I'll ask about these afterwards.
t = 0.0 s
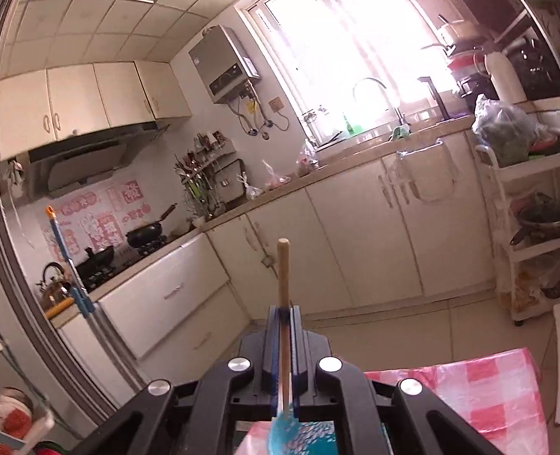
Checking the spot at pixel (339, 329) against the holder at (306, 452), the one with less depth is the holder at (306, 452).
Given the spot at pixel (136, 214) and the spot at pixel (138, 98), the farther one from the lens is the spot at pixel (136, 214).
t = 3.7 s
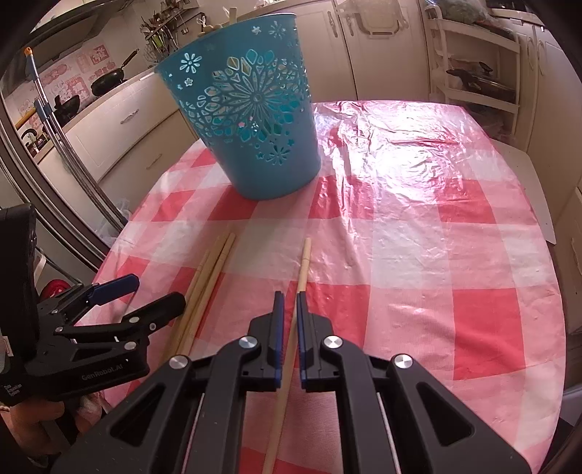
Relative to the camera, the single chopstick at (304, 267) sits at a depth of 0.5 ft.
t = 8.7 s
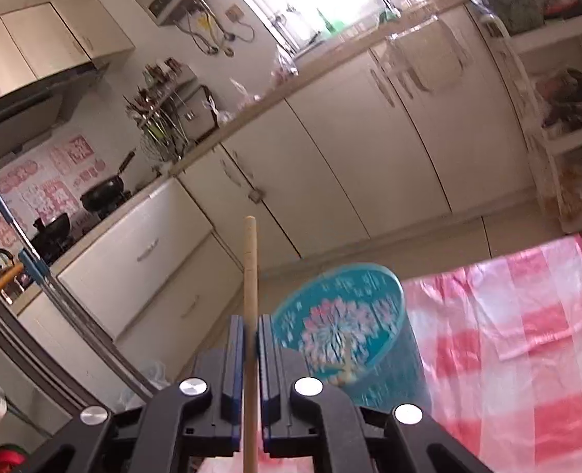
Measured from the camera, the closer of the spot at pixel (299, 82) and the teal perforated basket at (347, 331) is the teal perforated basket at (347, 331).
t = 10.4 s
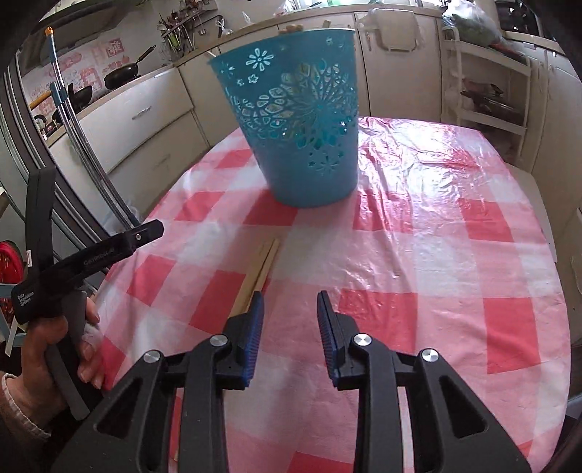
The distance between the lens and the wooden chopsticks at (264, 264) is 0.6 ft.
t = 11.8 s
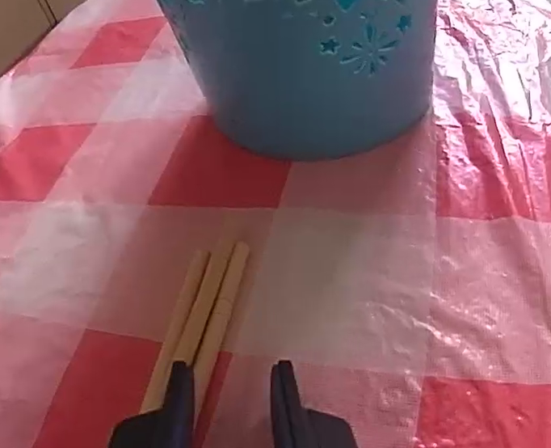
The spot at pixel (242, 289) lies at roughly 0.5 ft from the camera.
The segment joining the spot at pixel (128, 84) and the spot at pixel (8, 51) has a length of 4.2 ft.
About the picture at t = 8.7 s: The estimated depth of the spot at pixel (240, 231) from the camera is 5.1 ft.
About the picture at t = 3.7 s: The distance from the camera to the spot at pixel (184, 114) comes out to 0.5 ft.
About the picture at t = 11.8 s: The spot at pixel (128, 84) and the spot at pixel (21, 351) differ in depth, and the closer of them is the spot at pixel (21, 351).
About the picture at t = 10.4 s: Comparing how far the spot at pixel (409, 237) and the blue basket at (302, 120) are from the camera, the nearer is the blue basket at (302, 120).
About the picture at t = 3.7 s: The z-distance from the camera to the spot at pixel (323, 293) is 0.5 ft.
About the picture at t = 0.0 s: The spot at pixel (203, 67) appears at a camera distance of 5.0 ft.
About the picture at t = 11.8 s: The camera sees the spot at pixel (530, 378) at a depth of 0.4 ft.
